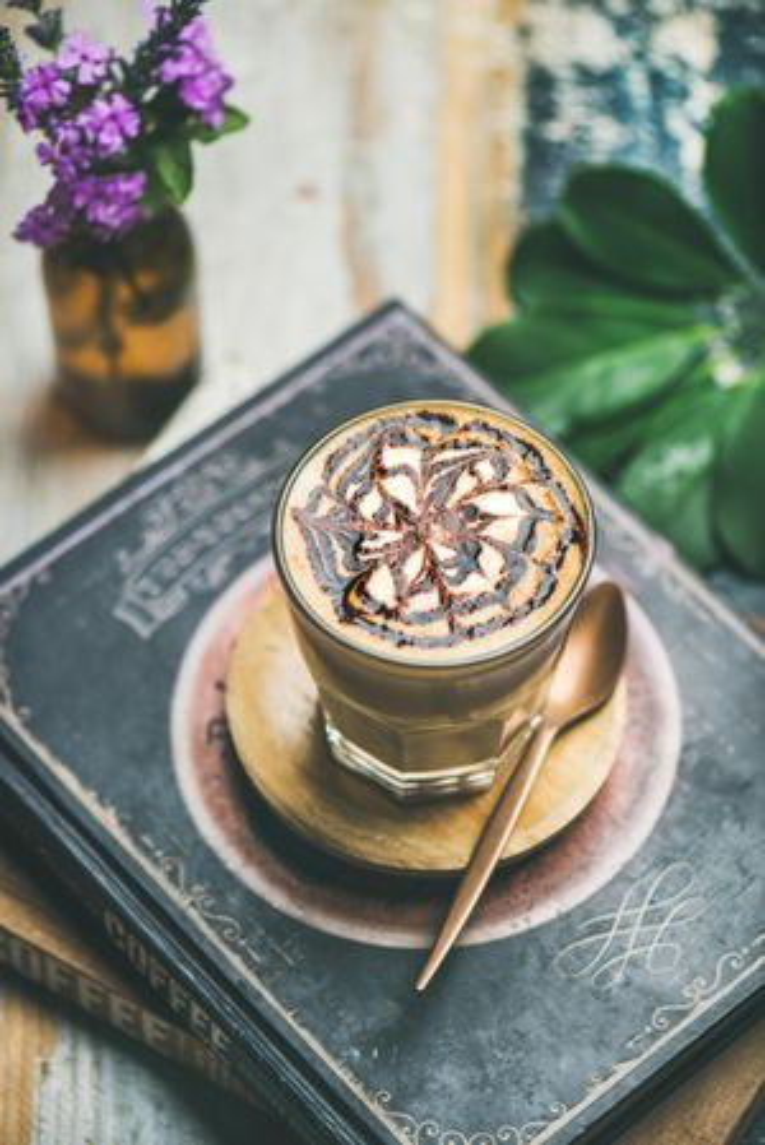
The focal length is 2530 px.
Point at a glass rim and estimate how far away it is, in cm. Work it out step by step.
Position in the image: (424, 659)
Edge pixels: (271, 536), (592, 554)
Apparent size = √((592 − 271)² + (554 − 536)²) = 322 px
Actual size ≈ 8.2 cm
Distance from the camera = focal length × actual size / apparent size = 2530 × 8.2 / 322 = 64.4 cm
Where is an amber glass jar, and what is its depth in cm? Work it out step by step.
Position in the image: (126, 325)
Edge pixels: (118, 439), (133, 228)
Apparent size = √((133 − 118)² + (439 − 228)²) = 212 px
Actual size ≈ 6.9 cm
Distance from the camera = focal length × actual size / apparent size = 2530 × 6.9 / 212 = 82.3 cm
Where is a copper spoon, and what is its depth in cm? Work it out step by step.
Position in the image: (559, 712)
Edge pixels: (416, 988), (620, 590)
Apparent size = √((620 − 416)² + (988 − 590)²) = 447 px
Actual size ≈ 12.8 cm
Distance from the camera = focal length × actual size / apparent size = 2530 × 12.8 / 447 = 72.4 cm
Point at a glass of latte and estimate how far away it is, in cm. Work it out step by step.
Position in the image: (432, 585)
Edge pixels: (416, 794), (442, 401)
Apparent size = √((442 − 416)² + (794 − 401)²) = 394 px
Actual size ≈ 10.4 cm
Distance from the camera = focal length × actual size / apparent size = 2530 × 10.4 / 394 = 66.8 cm
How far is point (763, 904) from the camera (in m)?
0.699
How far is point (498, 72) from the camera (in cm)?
93.8
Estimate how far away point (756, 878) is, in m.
0.703
